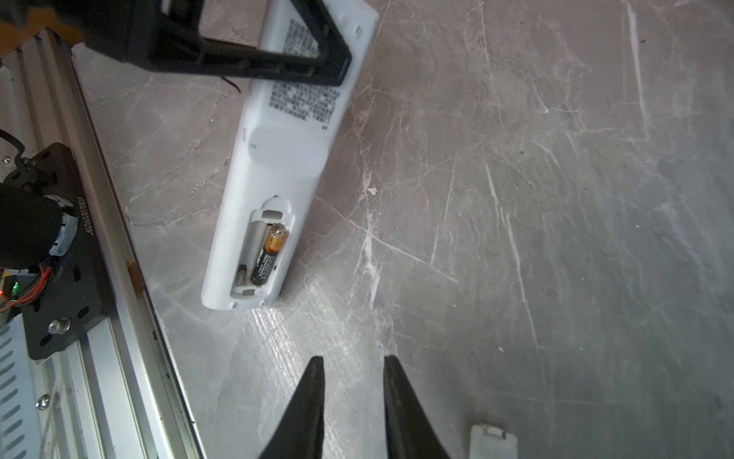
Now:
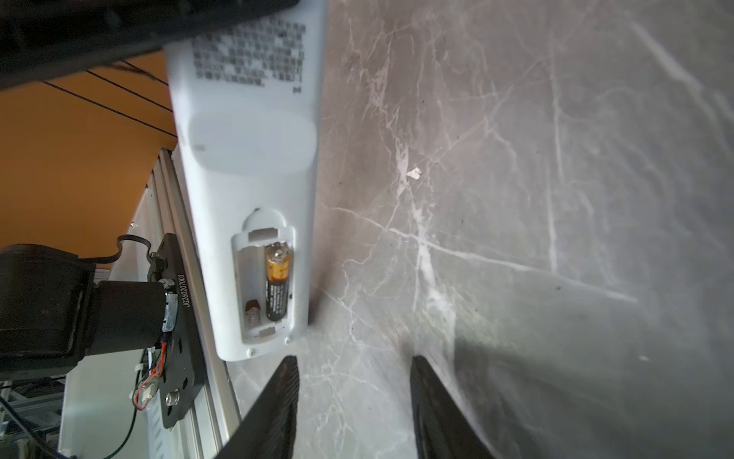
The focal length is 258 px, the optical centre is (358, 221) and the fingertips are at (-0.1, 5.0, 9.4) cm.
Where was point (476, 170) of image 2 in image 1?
[408, 203]
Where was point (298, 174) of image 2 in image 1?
[309, 180]
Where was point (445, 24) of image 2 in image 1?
[411, 109]
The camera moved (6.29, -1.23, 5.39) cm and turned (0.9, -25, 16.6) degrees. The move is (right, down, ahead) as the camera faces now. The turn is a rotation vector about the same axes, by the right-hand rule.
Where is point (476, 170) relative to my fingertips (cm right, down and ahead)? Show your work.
Match in image 1: (408, 203)
Lens distortion: small
Corrected for the turn = (408, 203) rotated by (-0.9, 25, -16.6) degrees = (534, 169)
Shift in x = 534 - 476 = 58 px
Pixels from centre = 534 - 358 = 176 px
Depth = (focal length * move right - pixels from centre * move ahead) / shift = (258 * 6.29 - 176 * 5.39) / 58 = (1622.82 - 948.64) / 58 = 674.18 / 58 = 11.6 cm
Right of the camera = (x - centre x) * depth / focal length = (476 - 358) * 11.6 / 258 = 5.3 cm
Down from the camera = (y - centre y) * depth / focal length = (170 - 221) * 11.6 / 258 = -2.3 cm
Offset = (right, down, depth) - fingertips = (5.3, -2.3, 11.6) - (-0.1, 5.0, 9.4) = (5.4, -7.3, 2.2) cm
Is that point where the fingertips would close? no
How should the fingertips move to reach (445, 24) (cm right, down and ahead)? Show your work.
Match in image 1: (411, 109)
Lens distortion: small
Corrected for the turn = (411, 109) rotated by (-0.9, 25, -16.6) degrees = (502, 64)
Shift in x = 502 - 445 = 57 px
Pixels from centre = 502 - 358 = 144 px
Depth = (focal length * move right - pixels from centre * move ahead) / shift = (258 * 6.29 - 144 * 5.39) / 57 = (1622.82 - 776.16) / 57 = 846.66 / 57 = 14.9 cm
Right of the camera ≈ 5.1 cm
Down from the camera ≈ -10.7 cm
Offset = (right, down, depth) - fingertips = (5.1, -10.7, 14.9) - (-0.1, 5.0, 9.4) = (5.2, -15.7, 5.5) cm
Is that point where the fingertips would close? no
